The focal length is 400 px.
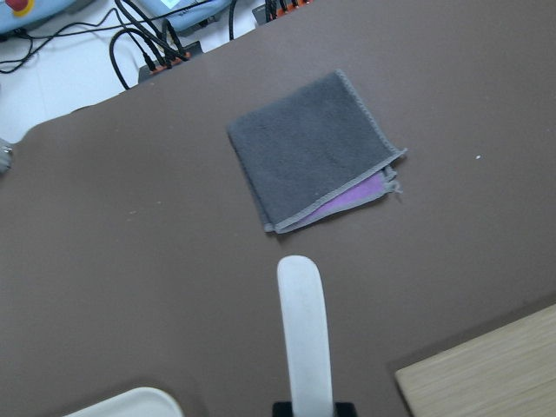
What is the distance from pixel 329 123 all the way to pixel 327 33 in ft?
0.357

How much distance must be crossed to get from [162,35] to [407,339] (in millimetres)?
467

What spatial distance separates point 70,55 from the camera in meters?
0.605

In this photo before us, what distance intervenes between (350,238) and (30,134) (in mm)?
361

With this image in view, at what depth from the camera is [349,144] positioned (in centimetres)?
35.8

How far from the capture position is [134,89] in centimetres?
43.2

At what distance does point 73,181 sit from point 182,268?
0.157 metres

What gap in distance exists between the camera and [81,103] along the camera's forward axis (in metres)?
0.575

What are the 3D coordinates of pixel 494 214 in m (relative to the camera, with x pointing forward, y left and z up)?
(0.327, -0.176, -0.006)

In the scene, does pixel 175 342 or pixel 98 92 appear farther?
pixel 98 92

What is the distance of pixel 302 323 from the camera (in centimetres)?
14.9

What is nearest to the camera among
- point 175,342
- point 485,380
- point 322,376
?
point 322,376

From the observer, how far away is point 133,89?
1.416 ft

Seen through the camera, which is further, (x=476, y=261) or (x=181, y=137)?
(x=181, y=137)

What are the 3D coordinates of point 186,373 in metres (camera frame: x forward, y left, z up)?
(0.335, 0.077, -0.139)

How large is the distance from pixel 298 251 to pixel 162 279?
0.415 feet

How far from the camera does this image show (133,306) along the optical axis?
0.361 meters

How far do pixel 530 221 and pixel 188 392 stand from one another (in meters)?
0.310

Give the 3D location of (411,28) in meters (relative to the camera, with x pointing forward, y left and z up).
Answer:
(0.392, -0.129, 0.175)

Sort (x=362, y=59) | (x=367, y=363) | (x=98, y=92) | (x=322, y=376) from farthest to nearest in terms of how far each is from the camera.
1. (x=98, y=92)
2. (x=362, y=59)
3. (x=367, y=363)
4. (x=322, y=376)

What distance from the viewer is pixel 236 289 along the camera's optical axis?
348mm

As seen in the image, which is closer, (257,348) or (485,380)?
(485,380)

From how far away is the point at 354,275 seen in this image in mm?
334
